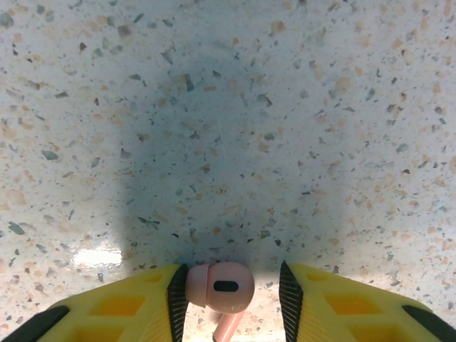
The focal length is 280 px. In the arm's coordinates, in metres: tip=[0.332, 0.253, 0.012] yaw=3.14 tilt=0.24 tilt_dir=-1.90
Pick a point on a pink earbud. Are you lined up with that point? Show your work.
Pink earbud: pixel (222, 286)
Going straight down, the gripper lands at: (233, 277)
Error right in the picture ≈ -0.003 m
Error up in the picture ≈ 0.002 m
Picture right, in the arm's axes = (cos(yaw), sin(yaw)) = (cos(3.14), sin(3.14)) = (-1.000, 0.002)
Picture up, in the arm's axes = (-sin(yaw), cos(yaw)) = (-0.002, -1.000)
Move = error right × picture right + error up × picture up = -0.003 × (-1.000, 0.002) + 0.002 × (-0.002, -1.000) = (0.003, -0.002) m
Goal = tip + move = (0.332, 0.253) + (0.003, -0.002) = (0.335, 0.251) m
Distance to move = √(0.003² + (-0.002)²) = 0.004 m
Lined up (within 0.02 m)? 0.004 < 0.02, so yes
